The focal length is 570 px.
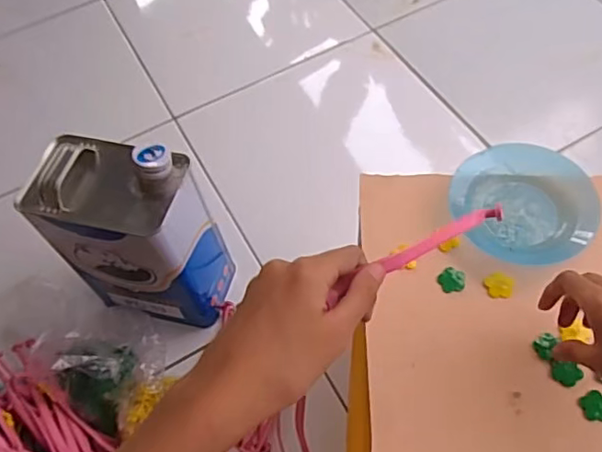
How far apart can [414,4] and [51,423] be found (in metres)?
0.891

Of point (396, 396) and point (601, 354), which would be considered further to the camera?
point (396, 396)

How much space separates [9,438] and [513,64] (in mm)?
894

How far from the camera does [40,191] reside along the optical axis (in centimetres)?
59.5

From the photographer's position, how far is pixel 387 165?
2.901 feet

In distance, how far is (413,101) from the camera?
931 millimetres

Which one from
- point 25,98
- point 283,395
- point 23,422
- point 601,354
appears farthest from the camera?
point 25,98

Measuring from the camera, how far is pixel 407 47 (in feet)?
3.265

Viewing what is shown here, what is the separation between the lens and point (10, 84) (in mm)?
1086

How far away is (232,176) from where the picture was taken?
0.903m

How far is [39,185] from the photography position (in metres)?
0.599

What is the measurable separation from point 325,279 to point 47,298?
1.841 feet

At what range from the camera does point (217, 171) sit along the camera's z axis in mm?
907

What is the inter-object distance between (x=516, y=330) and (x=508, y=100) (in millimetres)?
559

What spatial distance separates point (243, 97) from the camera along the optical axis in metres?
0.978

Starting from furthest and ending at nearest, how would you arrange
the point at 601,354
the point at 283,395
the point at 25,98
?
1. the point at 25,98
2. the point at 601,354
3. the point at 283,395

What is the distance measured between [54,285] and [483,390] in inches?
21.64

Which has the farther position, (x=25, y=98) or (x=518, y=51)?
(x=25, y=98)

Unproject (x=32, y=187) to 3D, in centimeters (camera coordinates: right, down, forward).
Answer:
(-27.8, -4.1, 60.5)

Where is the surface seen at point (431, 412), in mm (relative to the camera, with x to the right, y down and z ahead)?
(103, 146, 444)

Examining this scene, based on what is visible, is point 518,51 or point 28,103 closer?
point 518,51

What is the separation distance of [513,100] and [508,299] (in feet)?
1.760

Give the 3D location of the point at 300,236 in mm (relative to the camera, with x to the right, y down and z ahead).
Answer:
(0, 14, 836)
